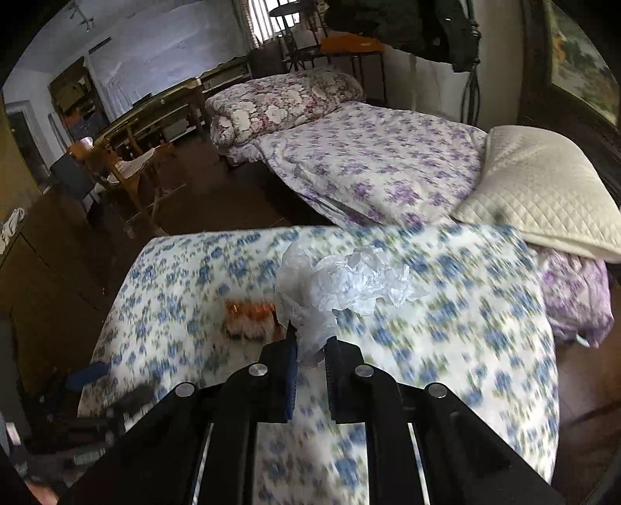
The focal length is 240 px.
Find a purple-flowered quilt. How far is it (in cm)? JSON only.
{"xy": [380, 163], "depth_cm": 57.3}
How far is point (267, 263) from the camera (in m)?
0.23
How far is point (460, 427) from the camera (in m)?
0.05
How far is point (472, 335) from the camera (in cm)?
14.5
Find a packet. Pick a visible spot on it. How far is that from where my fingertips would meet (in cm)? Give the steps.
Where the fingertips would meet: at (313, 331), depth ≈ 12.9 cm
Packet: at (250, 321), depth ≈ 16.7 cm
Forward = object depth - fingertip depth = 16.7 - 12.9 = 3.8 cm
Right of the fingertips ≈ -4.5 cm
Down from the fingertips ≈ 0.4 cm
Straight-line distance = √(forward² + right² + down²) = √(3.8² + (-4.5)² + 0.4²) = 5.9 cm
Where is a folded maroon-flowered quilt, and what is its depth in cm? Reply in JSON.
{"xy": [287, 101], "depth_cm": 93.0}
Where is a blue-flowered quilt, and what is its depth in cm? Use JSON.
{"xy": [446, 330], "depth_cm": 15.4}
